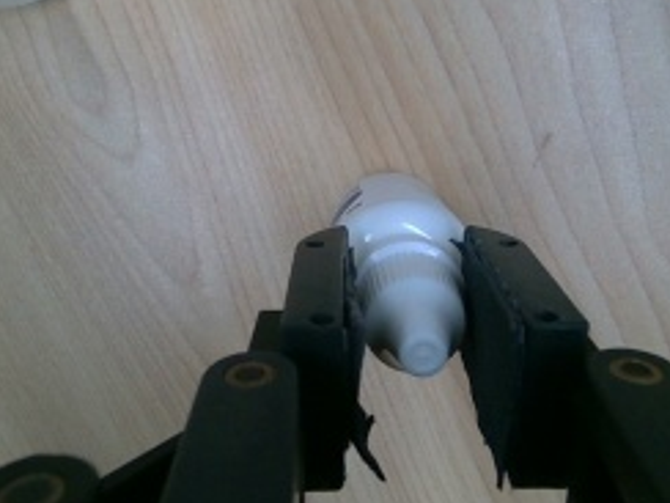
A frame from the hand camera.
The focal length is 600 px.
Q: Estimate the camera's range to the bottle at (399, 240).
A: around 0.108 metres
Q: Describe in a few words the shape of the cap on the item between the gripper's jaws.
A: Tapered, with a narrow blunt tip
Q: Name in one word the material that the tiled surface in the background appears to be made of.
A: Wood
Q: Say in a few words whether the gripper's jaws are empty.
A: No, they hold something
